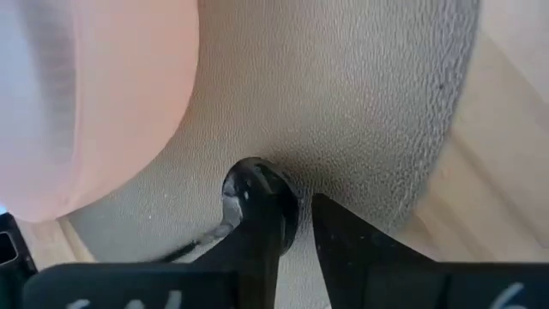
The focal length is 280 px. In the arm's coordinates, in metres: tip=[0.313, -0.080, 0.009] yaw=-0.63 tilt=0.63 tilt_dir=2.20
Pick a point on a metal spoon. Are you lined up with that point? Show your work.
Metal spoon: at (250, 188)
Spot straight below the gripper: (299, 203)
Error right in the image ≈ -0.016 m
Error up in the image ≈ 0.006 m
Image right, in the arm's axes = (cos(yaw), sin(yaw)) = (cos(-0.63), sin(-0.63)) = (0.808, -0.589)
Image up, in the arm's axes = (-sin(yaw), cos(yaw)) = (0.589, 0.808)
Move = error right * image right + error up * image up = -0.016 * (0.808, -0.589) + 0.006 * (0.589, 0.808) = (-0.009, 0.014) m
New position = tip + move = (0.313, -0.080) + (-0.009, 0.014) = (0.304, -0.066) m
Length of the move = sqrt((-0.009)^2 + 0.014^2) = 0.017 m
Lined up (within 0.02 m)? 0.017 < 0.02, so yes
